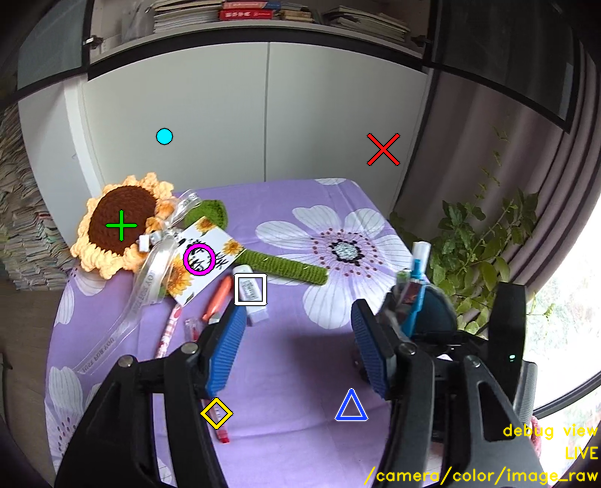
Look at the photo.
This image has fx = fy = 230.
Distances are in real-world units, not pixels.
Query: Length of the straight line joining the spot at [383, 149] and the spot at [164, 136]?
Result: 67.4 centimetres
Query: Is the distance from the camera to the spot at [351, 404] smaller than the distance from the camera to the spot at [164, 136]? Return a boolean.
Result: true
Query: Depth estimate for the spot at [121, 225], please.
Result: 24.5 centimetres
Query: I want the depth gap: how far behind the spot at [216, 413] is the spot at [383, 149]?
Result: 53.7 centimetres
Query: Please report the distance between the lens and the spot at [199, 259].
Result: 26.4 centimetres
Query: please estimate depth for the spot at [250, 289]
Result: 25.5 centimetres
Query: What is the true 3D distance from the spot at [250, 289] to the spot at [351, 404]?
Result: 16.7 centimetres
